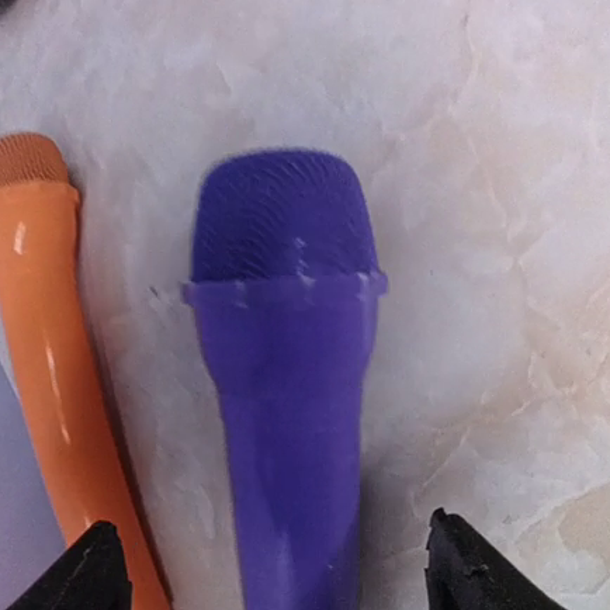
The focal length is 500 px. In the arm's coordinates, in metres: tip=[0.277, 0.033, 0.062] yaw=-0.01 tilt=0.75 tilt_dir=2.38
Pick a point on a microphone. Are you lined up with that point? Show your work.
Microphone: at (287, 284)
Where the gripper would land if it went straight down: (326, 510)
Error right in the picture ~ 0.000 m
Error up in the picture ~ 0.053 m
Picture right, in the arm's axes = (cos(yaw), sin(yaw)) = (cos(-0.01), sin(-0.01)) = (1.000, -0.010)
Picture up, in the arm's axes = (-sin(yaw), cos(yaw)) = (0.010, 1.000)
Move = error right * picture right + error up * picture up = 0.000 * (1.000, -0.010) + 0.053 * (0.010, 1.000) = (0.001, 0.053) m
Target = tip + move = (0.277, 0.033) + (0.001, 0.053) = (0.278, 0.086) m
Length of the move = sqrt(0.001**2 + 0.053**2) = 0.053 m
Lined up (within 0.02 m)? 0.053 >= 0.02, so no
